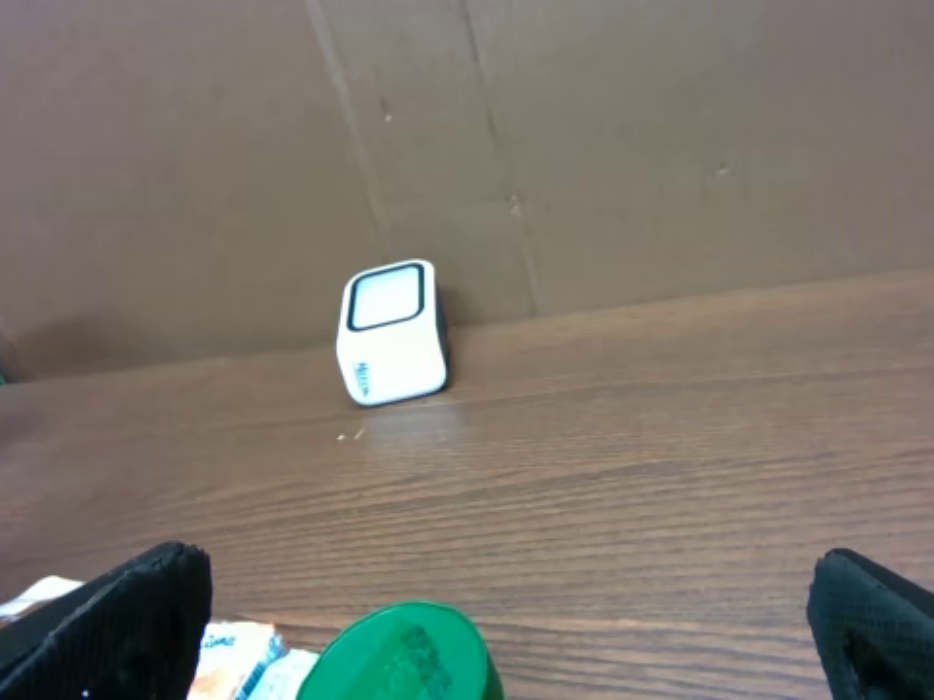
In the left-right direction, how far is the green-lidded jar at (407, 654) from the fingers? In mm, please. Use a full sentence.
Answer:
The side offset from the fingertips to the green-lidded jar at (407, 654) works out to 34 millimeters to the left.
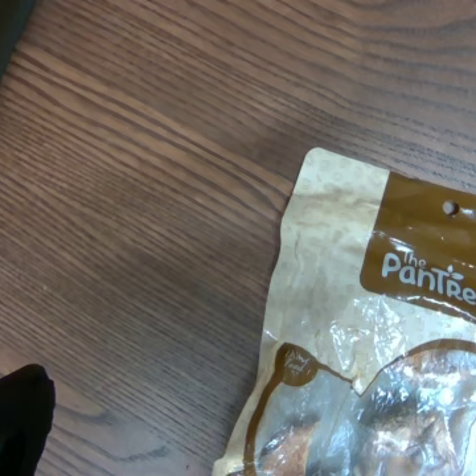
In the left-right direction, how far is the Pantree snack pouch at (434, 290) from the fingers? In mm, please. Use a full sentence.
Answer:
The side offset from the fingertips to the Pantree snack pouch at (434, 290) works out to 75 millimeters to the right.
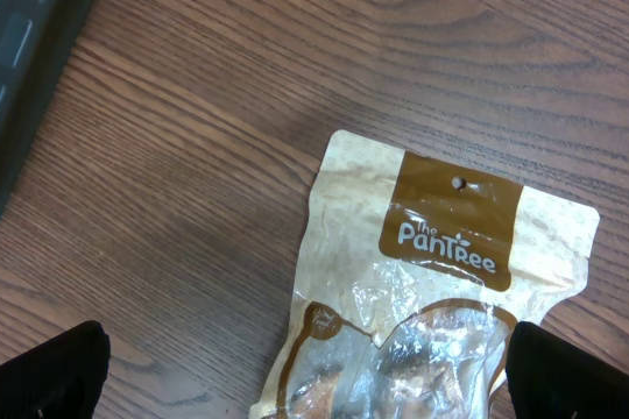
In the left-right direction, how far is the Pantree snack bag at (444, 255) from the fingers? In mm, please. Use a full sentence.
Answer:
The side offset from the fingertips to the Pantree snack bag at (444, 255) works out to 75 millimeters to the right.
